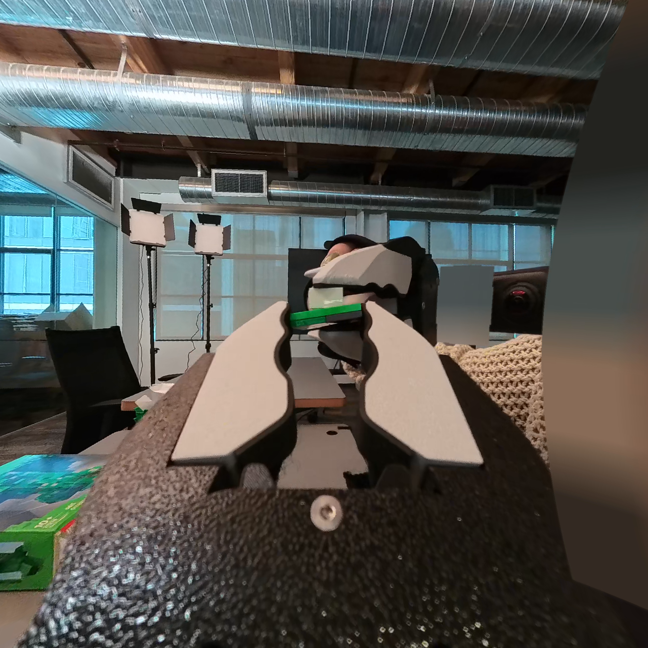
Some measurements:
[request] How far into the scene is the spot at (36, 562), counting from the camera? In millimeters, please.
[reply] Close to 351 mm.
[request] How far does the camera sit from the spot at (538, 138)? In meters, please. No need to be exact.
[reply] 2.49 m or so.
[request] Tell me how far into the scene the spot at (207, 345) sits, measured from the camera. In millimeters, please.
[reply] The spot at (207, 345) sits about 2116 mm away.
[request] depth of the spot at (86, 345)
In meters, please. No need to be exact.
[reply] Maybe 1.30 m.
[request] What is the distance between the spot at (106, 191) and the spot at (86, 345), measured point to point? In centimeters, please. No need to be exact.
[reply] I'd say 341 cm.
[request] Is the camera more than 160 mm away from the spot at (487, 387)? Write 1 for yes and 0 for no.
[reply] 1
